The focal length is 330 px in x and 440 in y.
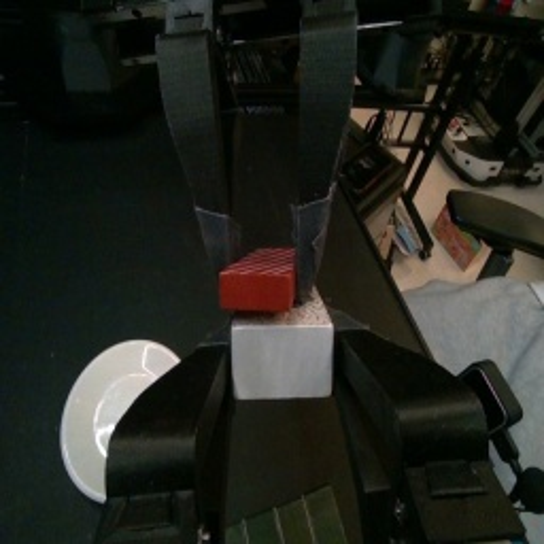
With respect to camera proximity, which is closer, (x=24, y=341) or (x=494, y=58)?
(x=24, y=341)

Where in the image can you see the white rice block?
(283, 358)

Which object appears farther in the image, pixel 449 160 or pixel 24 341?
pixel 449 160

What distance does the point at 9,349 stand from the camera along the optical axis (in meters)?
0.29

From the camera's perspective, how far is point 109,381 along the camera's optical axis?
0.29 m

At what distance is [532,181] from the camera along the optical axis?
2.05 metres

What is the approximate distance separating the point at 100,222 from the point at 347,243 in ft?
0.98

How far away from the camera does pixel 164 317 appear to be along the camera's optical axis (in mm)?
335

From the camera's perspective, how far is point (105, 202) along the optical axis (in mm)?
388

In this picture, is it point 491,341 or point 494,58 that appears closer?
point 491,341

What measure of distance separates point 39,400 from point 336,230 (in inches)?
13.84

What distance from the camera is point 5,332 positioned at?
0.970 ft

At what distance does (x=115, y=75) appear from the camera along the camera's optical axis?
17.78 inches

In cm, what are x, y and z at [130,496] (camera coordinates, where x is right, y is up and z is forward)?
(-3.0, -3.5, 6.9)

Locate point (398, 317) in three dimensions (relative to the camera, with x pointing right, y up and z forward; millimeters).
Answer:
(150, -39, 397)

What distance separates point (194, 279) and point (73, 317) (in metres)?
0.12

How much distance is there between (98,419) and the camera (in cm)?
27.1

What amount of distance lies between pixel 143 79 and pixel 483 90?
235.4cm
